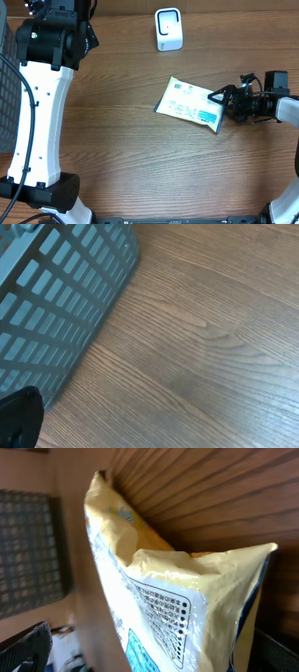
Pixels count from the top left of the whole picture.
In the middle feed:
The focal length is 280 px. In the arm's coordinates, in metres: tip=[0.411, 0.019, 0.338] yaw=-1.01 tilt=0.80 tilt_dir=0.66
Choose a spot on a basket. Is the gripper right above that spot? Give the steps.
Basket: pixel (12, 279)
Where the gripper would land: (204, 403)
Error right in the picture ≈ -0.152 m
Error up in the picture ≈ 0.097 m
Picture right, in the arm's axes = (cos(yaw), sin(yaw)) = (cos(-1.01), sin(-1.01)) = (0.532, -0.847)
Picture up, in the arm's axes = (-sin(yaw), cos(yaw)) = (0.847, 0.532)
Move = error right * picture right + error up * picture up = -0.152 * (0.532, -0.847) + 0.097 * (0.847, 0.532) = (0.001, 0.180) m
Target = tip + move = (0.411, 0.019) + (0.001, 0.180) = (0.412, 0.199) m
Length of the move = sqrt(0.001^2 + 0.180^2) = 0.180 m
Lined up (within 0.02 m)? 0.180 >= 0.02, so no
